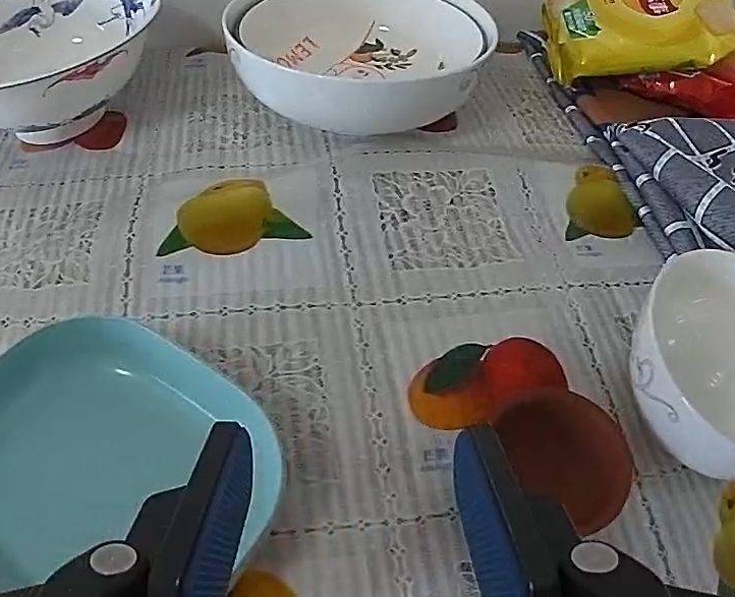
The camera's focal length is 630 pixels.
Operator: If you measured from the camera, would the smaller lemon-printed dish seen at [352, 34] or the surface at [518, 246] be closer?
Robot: The surface at [518, 246]
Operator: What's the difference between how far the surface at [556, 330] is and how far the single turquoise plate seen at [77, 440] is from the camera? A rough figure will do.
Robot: ~3 inches
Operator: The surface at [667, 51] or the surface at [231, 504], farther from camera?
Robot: The surface at [667, 51]
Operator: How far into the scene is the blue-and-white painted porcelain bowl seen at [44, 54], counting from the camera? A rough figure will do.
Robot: ~17 inches
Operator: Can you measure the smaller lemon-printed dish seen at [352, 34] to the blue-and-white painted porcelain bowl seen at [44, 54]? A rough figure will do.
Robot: ~10 inches
